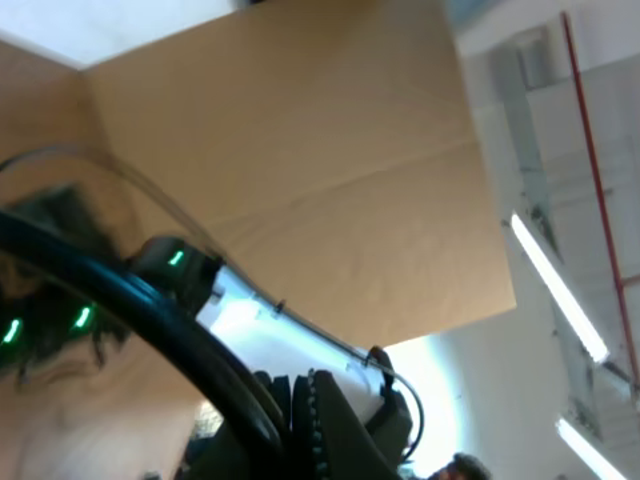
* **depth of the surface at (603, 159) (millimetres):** 3083
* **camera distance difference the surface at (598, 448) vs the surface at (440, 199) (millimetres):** 2431
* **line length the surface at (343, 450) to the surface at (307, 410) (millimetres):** 15
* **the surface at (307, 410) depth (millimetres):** 77
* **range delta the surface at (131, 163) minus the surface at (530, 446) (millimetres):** -2869
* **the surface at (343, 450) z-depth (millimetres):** 63
